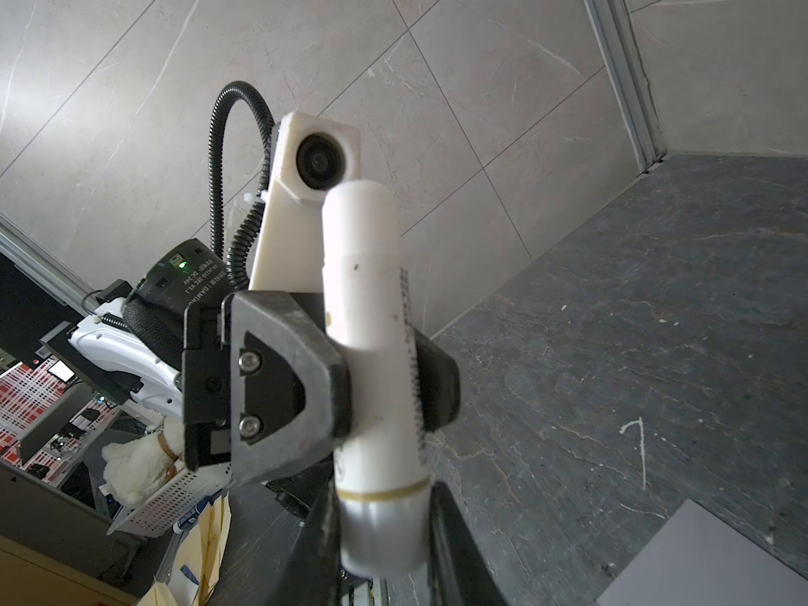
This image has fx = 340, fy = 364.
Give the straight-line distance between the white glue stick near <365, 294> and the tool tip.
5.3 centimeters
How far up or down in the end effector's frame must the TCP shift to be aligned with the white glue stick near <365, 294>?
5.0 centimeters up
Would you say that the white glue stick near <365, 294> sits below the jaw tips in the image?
no
